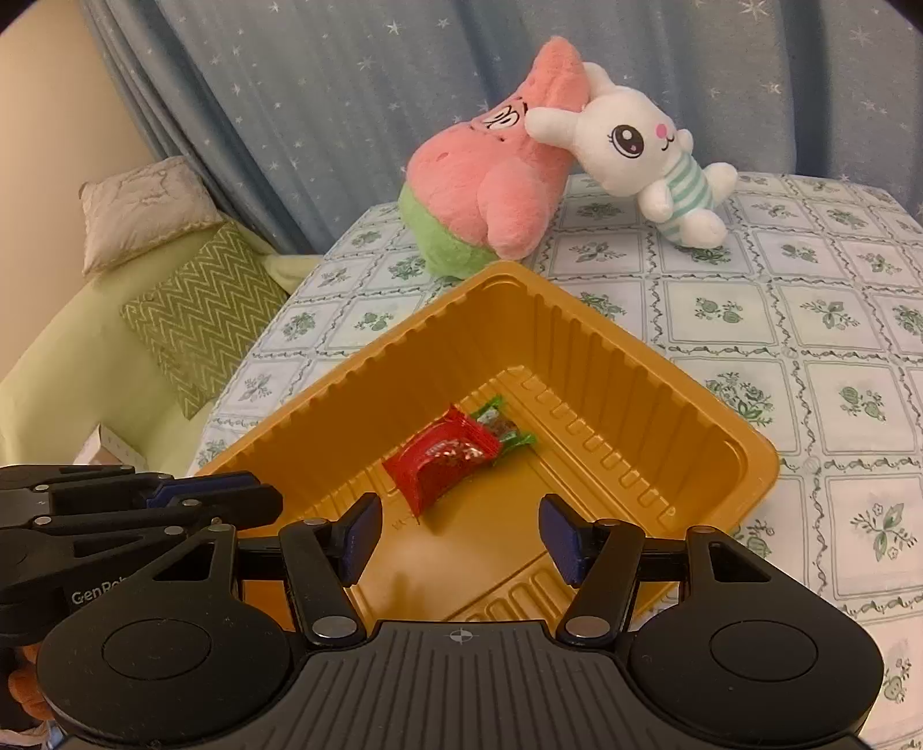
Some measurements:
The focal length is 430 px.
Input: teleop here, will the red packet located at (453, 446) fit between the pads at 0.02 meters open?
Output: No
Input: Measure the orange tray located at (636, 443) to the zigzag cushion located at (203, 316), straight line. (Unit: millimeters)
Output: Around 1071 millimeters, point to point.
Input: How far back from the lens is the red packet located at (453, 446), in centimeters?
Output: It's 24.4 centimeters away.
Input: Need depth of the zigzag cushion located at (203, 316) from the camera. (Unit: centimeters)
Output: Somewhere near 94.7 centimeters.
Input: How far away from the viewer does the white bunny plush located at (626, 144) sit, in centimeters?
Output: About 27.6 centimeters.
